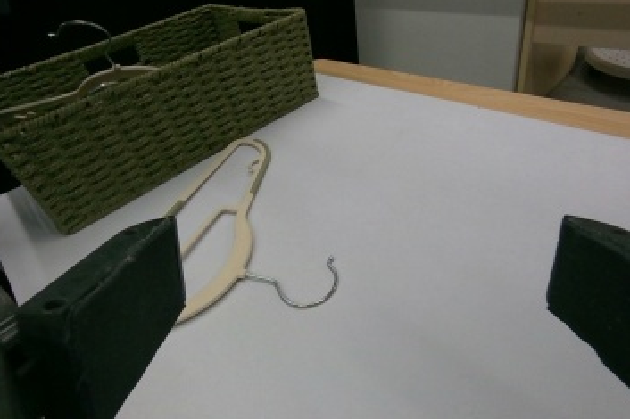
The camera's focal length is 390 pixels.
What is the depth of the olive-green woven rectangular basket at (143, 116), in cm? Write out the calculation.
True size ≈ 37.2 cm
Edges: (3, 163), (313, 60)
Size in pixels = √((313 - 3)² + (163 - 60)²) = 327 px
Distance = focal length × true size / size in pixels = 390 × 37.2 / 327 = 44.4 cm
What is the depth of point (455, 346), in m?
0.244
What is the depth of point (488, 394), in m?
0.219
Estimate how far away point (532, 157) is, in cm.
37.9
